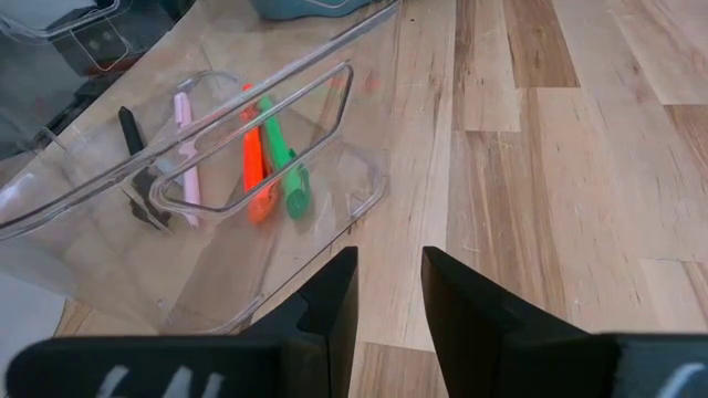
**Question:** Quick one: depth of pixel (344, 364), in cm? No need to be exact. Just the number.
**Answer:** 7

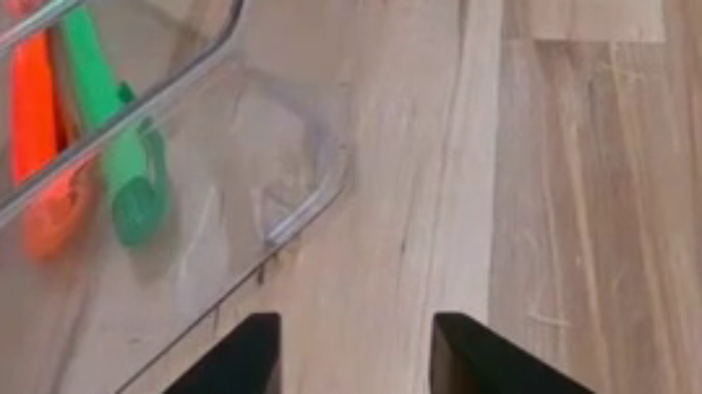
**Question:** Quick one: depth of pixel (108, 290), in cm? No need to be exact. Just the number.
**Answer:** 20

